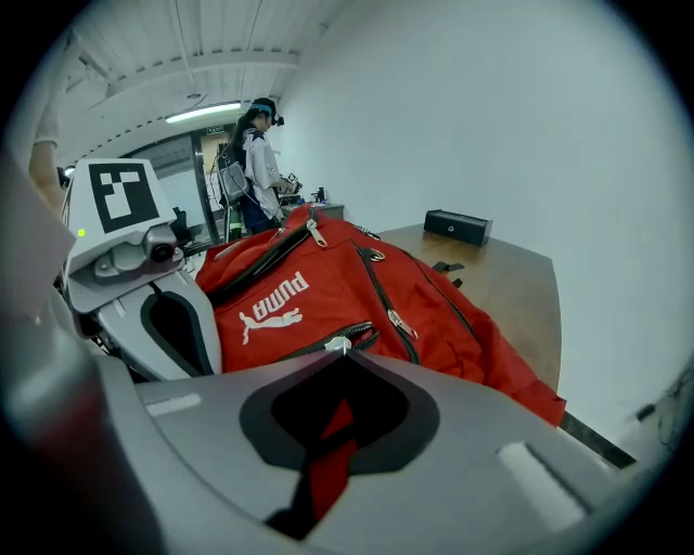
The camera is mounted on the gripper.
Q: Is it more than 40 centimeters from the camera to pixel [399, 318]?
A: No
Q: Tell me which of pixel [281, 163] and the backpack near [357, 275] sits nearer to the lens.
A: The backpack near [357, 275], I think.
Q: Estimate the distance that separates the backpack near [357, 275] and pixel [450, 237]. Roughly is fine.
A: About 54 centimeters.
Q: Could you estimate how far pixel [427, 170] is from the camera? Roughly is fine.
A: Approximately 69 centimeters.
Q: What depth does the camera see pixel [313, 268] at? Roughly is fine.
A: That's 18 centimeters.
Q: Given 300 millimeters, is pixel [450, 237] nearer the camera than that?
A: No
